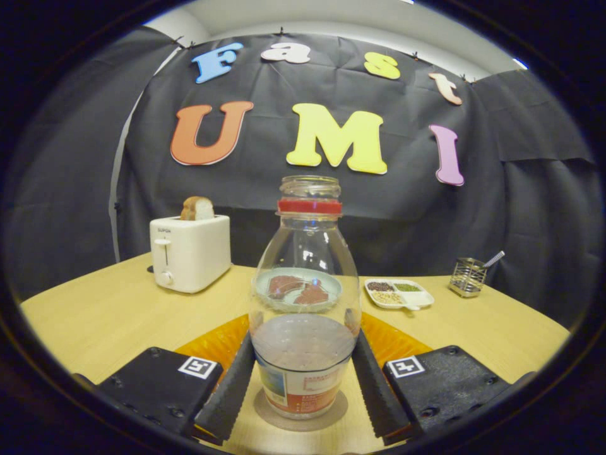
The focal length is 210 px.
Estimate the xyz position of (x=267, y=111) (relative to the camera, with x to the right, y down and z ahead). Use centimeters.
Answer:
(-12.6, -47.8, 62.5)

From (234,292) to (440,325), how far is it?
41.5cm

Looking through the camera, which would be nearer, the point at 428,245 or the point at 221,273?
the point at 221,273

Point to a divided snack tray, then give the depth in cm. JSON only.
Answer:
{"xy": [398, 294], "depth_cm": 41.3}

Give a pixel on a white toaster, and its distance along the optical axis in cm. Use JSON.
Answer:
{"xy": [189, 253], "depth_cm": 34.3}

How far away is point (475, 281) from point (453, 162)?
0.573 meters

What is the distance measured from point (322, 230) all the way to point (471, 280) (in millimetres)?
559

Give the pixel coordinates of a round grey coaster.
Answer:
[334,414]

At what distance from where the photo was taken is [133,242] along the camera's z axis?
2.039 ft

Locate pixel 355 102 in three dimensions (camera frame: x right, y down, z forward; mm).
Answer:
(204, -558, 647)

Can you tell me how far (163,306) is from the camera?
11.30 inches

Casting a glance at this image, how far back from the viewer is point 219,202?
613 mm

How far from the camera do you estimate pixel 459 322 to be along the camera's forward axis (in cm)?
26.8

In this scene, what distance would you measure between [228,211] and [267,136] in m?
0.311

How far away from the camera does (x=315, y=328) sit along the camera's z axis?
0.082 m

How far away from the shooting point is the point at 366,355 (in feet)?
0.257

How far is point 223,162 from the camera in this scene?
0.615 metres

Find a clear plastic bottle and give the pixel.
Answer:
(304,303)

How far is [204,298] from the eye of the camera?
1.141 ft

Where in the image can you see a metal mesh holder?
[467, 276]

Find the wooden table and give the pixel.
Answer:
(101, 322)
